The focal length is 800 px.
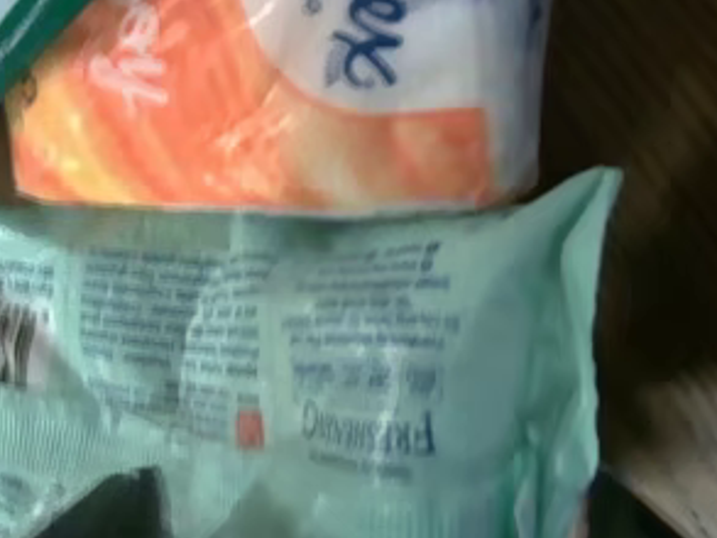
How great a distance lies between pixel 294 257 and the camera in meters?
0.097

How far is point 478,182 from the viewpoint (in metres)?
0.085

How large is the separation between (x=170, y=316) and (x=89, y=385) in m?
0.019

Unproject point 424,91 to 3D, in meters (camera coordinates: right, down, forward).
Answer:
(0.007, -0.019, 0.083)

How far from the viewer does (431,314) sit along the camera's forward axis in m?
0.083

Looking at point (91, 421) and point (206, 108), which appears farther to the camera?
point (91, 421)

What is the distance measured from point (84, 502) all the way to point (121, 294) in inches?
1.45

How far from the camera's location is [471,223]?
0.086 meters

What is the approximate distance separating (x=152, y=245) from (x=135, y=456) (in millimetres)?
29

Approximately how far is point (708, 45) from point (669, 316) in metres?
0.035

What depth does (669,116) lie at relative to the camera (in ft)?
0.318

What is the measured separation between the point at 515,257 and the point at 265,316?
3.2 centimetres

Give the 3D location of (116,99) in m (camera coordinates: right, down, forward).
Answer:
(-0.032, -0.022, 0.102)

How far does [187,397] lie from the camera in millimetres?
104

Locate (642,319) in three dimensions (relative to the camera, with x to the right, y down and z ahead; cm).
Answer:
(3.8, 0.7, 10.7)

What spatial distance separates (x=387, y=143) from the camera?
0.282 feet

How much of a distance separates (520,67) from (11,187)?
3.54 inches

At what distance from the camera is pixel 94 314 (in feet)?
0.381

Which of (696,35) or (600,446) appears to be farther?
(600,446)

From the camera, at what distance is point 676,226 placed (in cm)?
10.0

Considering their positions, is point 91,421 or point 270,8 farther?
point 91,421
